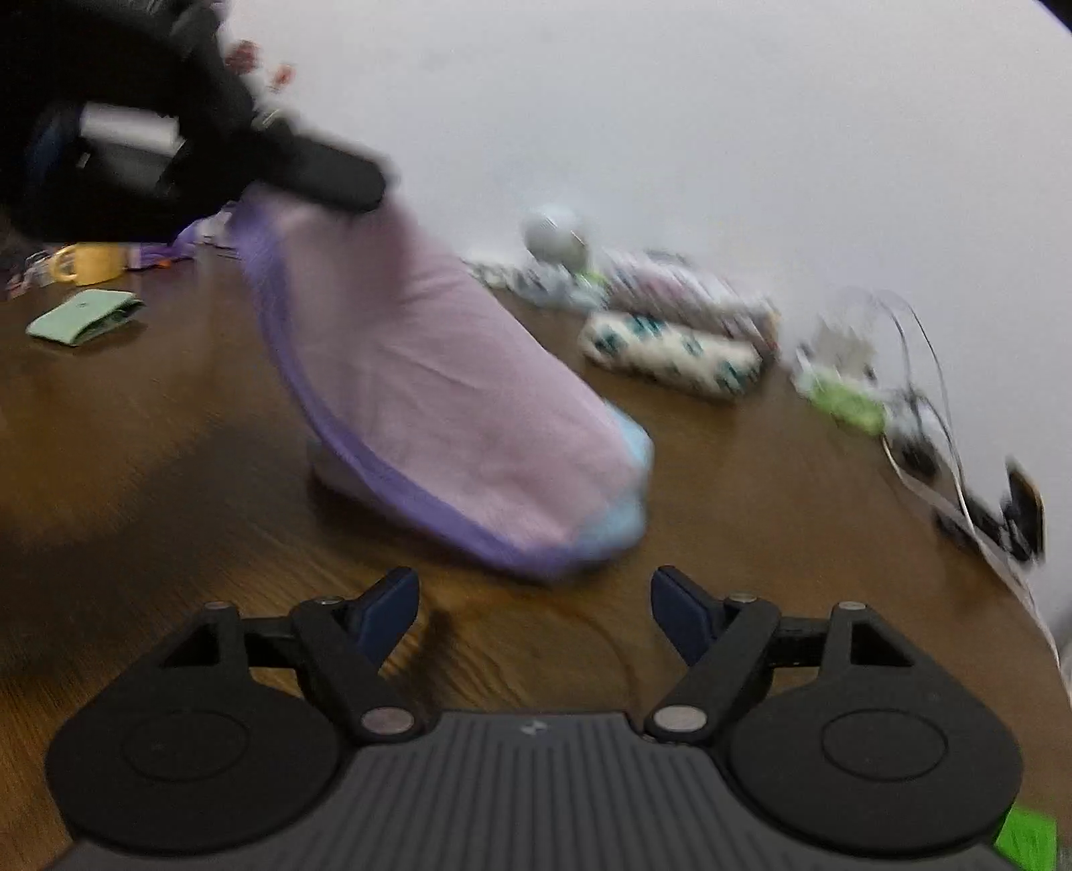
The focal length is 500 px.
- Across, is the rolled floral cloths bigger than 3 centimetres?
(a) Yes
(b) No
- a
- What's farther from the viewpoint: the tabletop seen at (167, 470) or the rolled floral cloths?
(a) the tabletop
(b) the rolled floral cloths
- b
